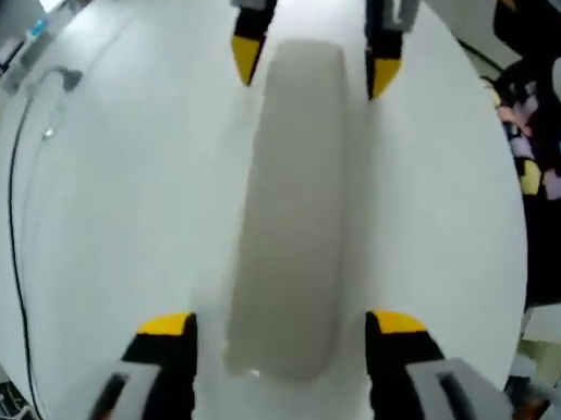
Q: Point 163,328 is how far from the camera, in centimetres? Answer in a sentence.
A: The camera is separated from point 163,328 by 8.5 centimetres.
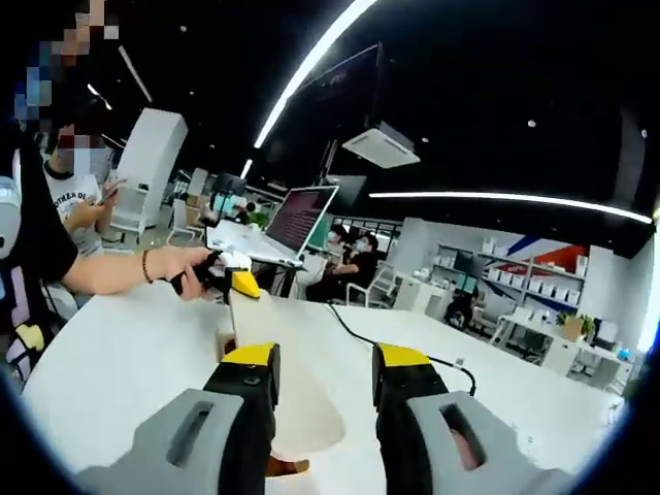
Q: Point 157,157 is how far from the camera, in centimetres? Answer in a sentence.
A: The camera is separated from point 157,157 by 272.3 centimetres.
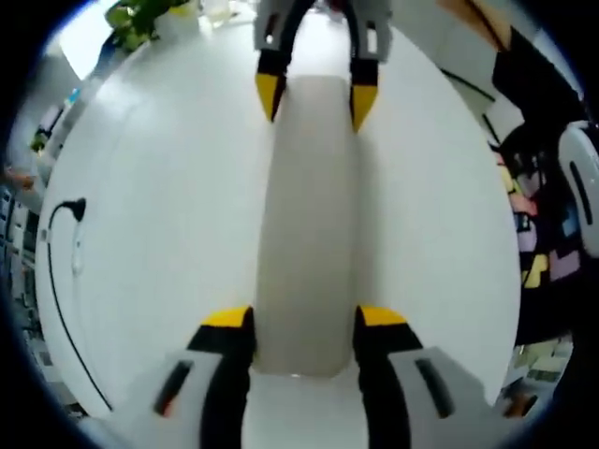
Q: Point 370,286 is how far from the camera, in centimetres? Answer in a sentence.
A: The camera is separated from point 370,286 by 12.4 centimetres.
